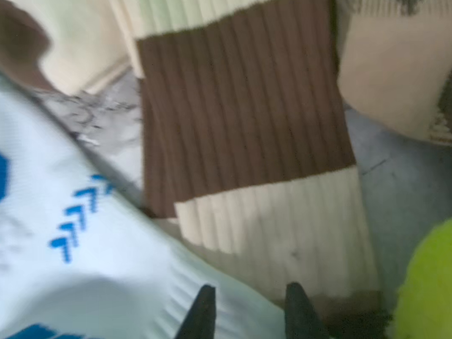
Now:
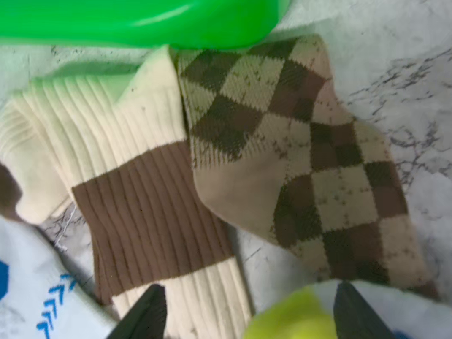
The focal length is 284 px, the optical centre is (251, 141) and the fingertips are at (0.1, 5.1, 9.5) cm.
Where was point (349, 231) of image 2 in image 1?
out of view
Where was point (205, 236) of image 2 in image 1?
[320, 133]
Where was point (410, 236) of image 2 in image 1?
out of view
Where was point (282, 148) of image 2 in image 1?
out of view
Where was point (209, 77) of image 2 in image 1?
out of view
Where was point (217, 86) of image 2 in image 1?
out of view
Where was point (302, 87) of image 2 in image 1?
out of view
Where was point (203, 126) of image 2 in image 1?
out of view
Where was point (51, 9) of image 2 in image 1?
out of view
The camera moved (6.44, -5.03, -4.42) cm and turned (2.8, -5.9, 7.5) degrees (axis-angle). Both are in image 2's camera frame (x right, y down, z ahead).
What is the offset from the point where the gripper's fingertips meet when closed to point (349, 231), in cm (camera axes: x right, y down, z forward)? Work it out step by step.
Match in image 1: out of view, so can't triangulate
Depth by eye ≈ 12.0 cm
Right of the camera ≈ 4.2 cm
Down from the camera ≈ 3.6 cm
From the fingertips = (right, down, depth) − fingertips = (4.2, 3.6, 12.0) − (0.1, 5.1, 9.5) = (4.1, -1.5, 2.5) cm
Between the fingers? no
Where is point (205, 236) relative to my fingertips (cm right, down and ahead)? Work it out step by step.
Match in image 1: (320, 133)
Lens distortion: small
Corrected for the turn = (320, 133) rotated by (-2.8, 5.9, -7.5) degrees = (351, 136)
Disparity in x = 351 − 205 = 146 px
Pixels from centre = 351 − 251 = 100 px
Depth = (focal length × move right − pixels from centre × move ahead) / disparity = (284 × 6.44 − 100 × (-4.42)) / 146 = (1828.96 − (-442)) / 146 = 2270.96 / 146 = 15.6 cm
Right of the camera ≈ -2.5 cm
Down from the camera ≈ 4.8 cm
From the fingertips = (right, down, depth) − fingertips = (-2.5, 4.8, 15.6) − (0.1, 5.1, 9.5) = (-2.6, -0.3, 6.1) cm
Between the fingers? no
